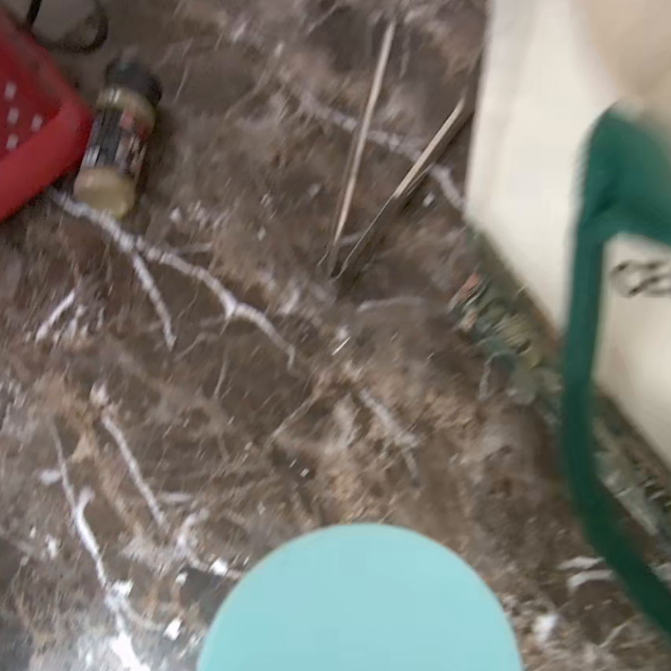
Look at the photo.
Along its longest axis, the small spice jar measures 11.2 centimeters.
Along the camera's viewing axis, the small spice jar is 37.9 centimeters out.
